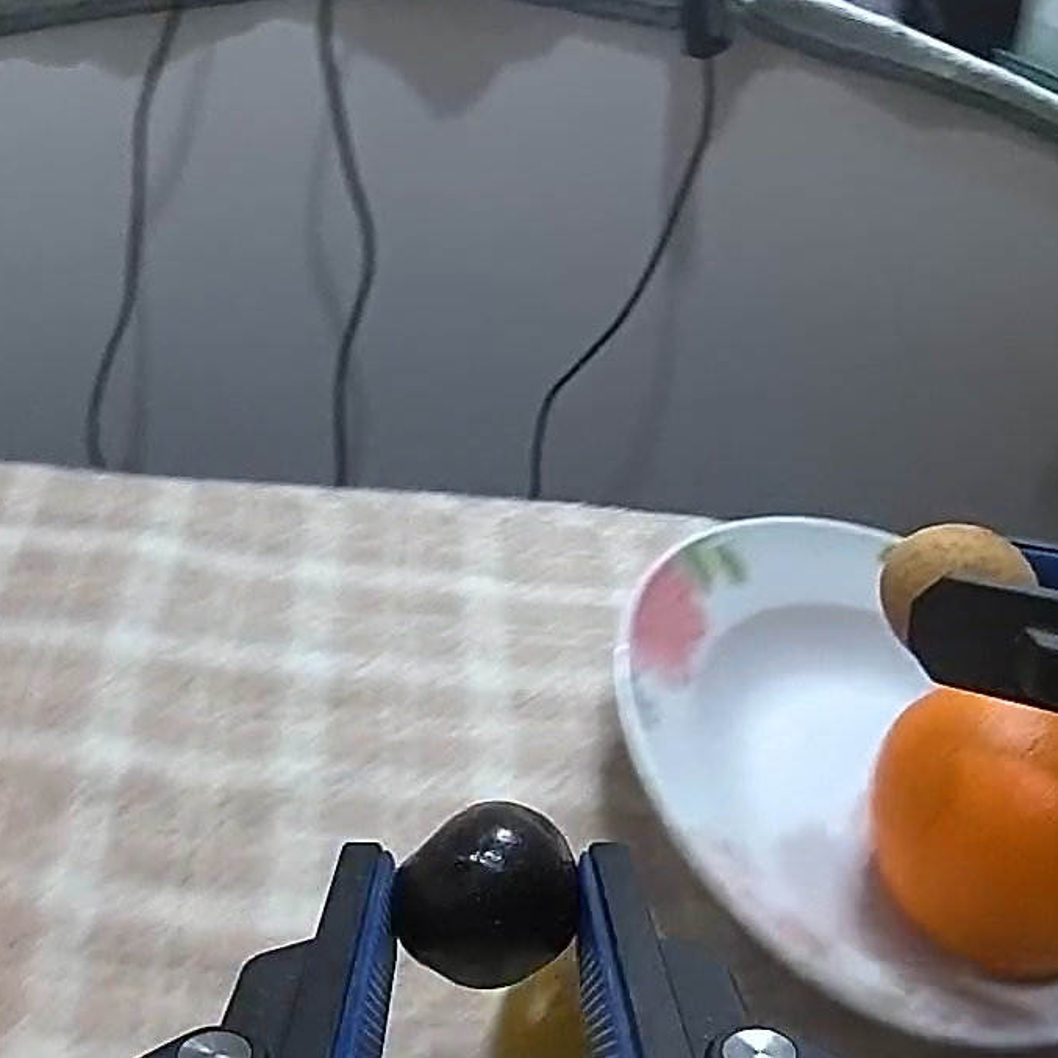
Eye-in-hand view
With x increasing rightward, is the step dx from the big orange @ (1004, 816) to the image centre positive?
no
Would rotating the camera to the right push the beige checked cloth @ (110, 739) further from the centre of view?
yes
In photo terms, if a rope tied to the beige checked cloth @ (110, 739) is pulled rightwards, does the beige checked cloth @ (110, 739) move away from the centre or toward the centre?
toward the centre
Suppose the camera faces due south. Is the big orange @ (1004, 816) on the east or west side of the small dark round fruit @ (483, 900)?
west
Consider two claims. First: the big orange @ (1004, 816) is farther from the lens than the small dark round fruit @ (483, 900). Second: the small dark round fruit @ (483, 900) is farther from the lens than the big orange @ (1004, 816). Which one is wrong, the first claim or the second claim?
the second claim
